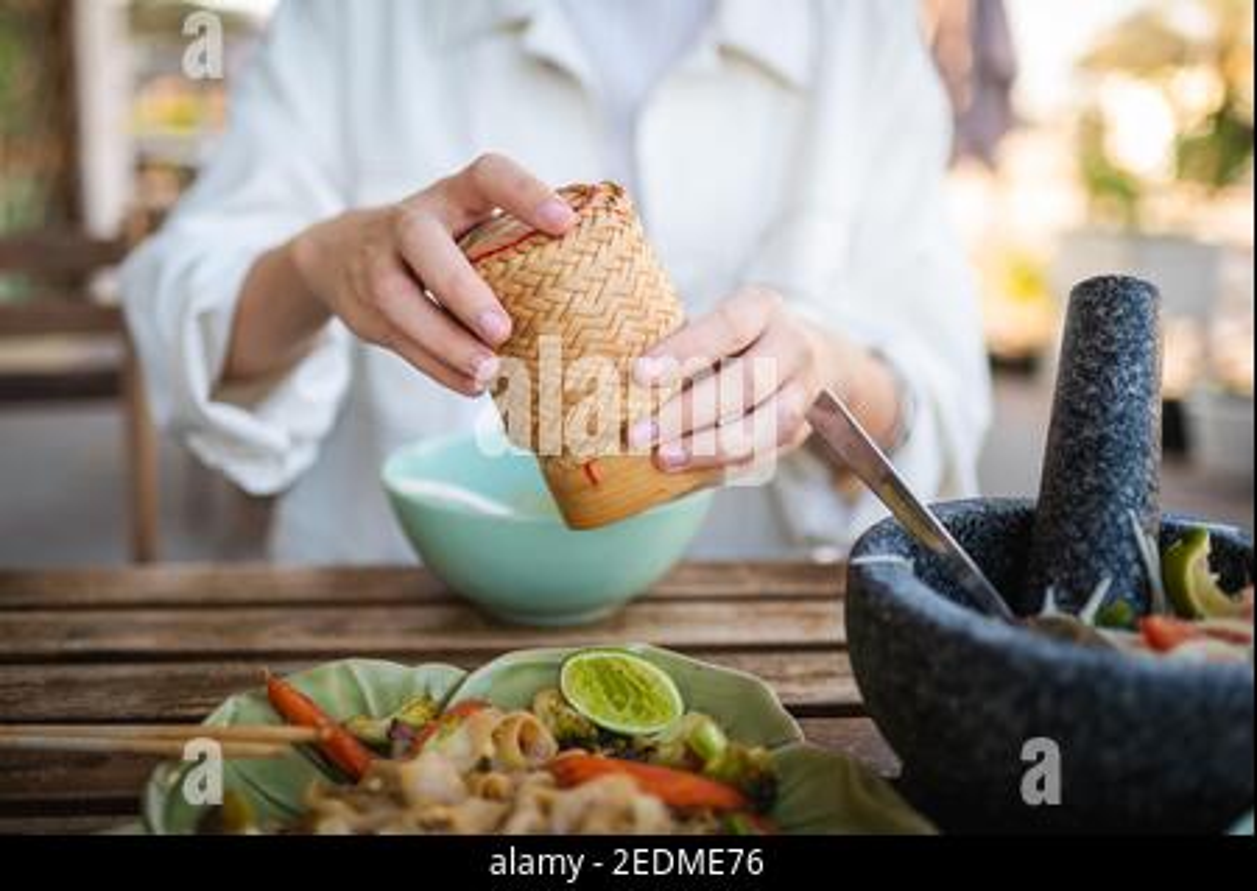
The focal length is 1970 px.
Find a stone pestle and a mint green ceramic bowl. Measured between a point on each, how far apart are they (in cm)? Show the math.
Stone pestle: pixel (1101, 448), depth ~ 68.9 cm
Mint green ceramic bowl: pixel (529, 537), depth ~ 90.0 cm
Offset in the image plane ~ 21.5 cm
Depth offset = 90.0 - 68.9 = 21.1 cm
Total distance = sqrt(offset in the image plane**2 + depth offset**2) = sqrt(21.5**2 + 21.1**2) = 30.1 cm
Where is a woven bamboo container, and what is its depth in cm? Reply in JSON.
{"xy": [585, 328], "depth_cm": 72.8}
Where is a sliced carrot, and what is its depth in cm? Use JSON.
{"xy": [652, 783], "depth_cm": 64.9}
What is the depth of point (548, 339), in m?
0.73
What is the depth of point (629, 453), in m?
0.77
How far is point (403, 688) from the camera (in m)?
0.75
